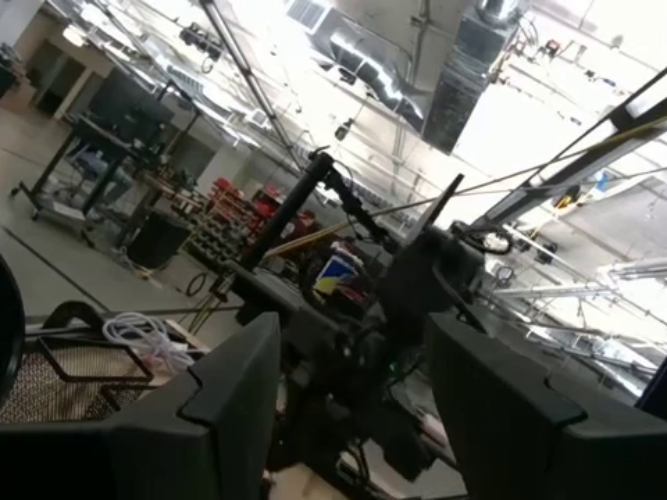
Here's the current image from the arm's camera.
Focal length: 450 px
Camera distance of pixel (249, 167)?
4.8 metres.
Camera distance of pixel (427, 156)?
4.7 metres.
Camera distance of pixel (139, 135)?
4.0 metres.
